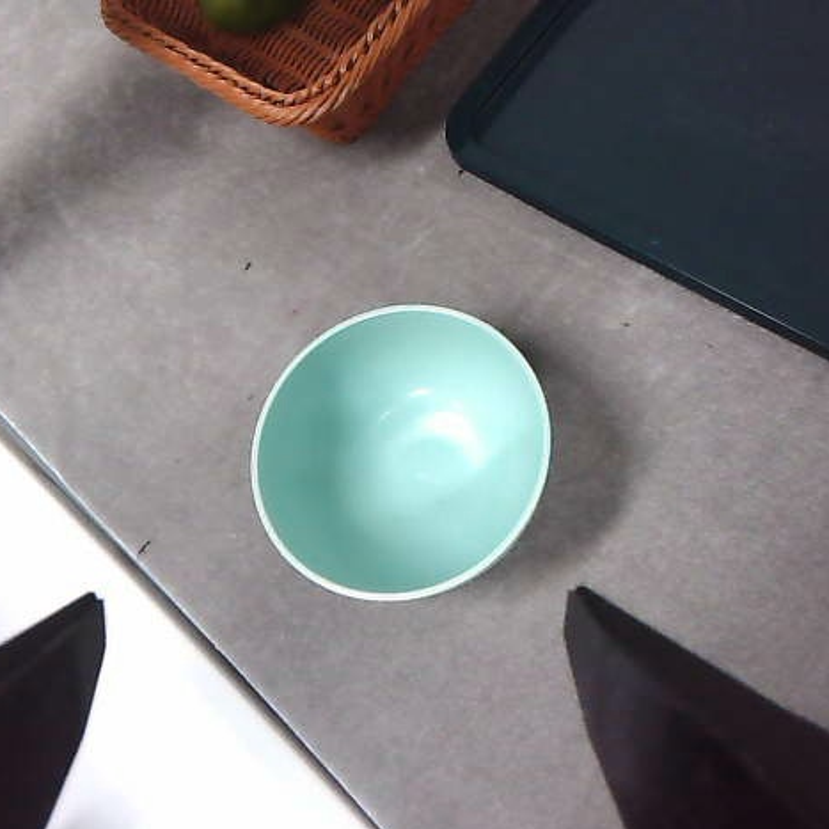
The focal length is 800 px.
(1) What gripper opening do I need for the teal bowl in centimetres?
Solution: 11.7 centimeters.
